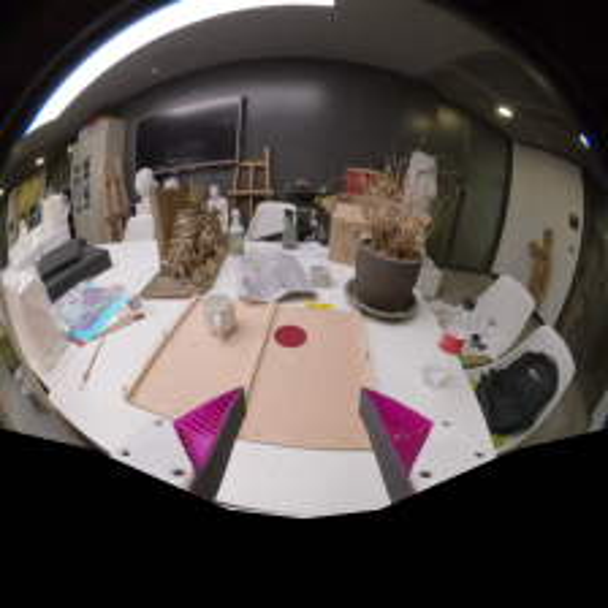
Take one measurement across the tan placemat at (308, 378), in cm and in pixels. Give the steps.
True span ≈ 24.3 cm
Edges: (259, 372), (364, 385)
Span in the image = sqrt((364 - 259)^2 + (385 - 372)^2) = 106 px
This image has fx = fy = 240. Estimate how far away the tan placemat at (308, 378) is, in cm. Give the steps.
Distance = focal length * true span / span in the image = 240 * 24.3 / 106 = 55.0 cm
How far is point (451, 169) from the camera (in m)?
2.300
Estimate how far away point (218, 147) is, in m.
2.043
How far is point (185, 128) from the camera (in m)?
1.851
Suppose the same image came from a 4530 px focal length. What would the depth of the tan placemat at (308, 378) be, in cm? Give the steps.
Distance = focal length * true span / span in the image = 4530 * 24.3 / 106 = 1038.5 cm
